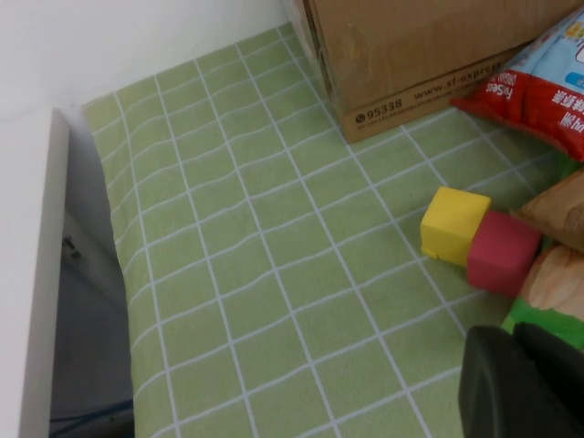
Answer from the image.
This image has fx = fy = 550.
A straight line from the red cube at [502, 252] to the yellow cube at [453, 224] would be 3.6 centimeters long.
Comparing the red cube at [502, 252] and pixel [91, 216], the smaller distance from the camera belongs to the red cube at [502, 252].
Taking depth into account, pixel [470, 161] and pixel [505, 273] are 12.7 centimeters apart.
